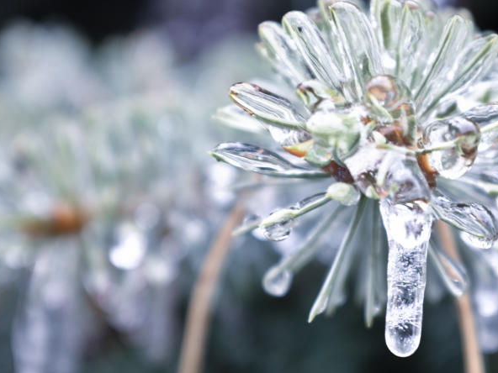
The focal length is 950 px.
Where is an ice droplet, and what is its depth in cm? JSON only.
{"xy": [405, 273], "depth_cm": 12.5}
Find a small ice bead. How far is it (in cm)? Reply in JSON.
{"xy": [456, 145], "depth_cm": 12.5}
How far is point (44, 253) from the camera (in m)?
0.172
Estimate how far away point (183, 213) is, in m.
0.179
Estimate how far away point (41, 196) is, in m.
0.172
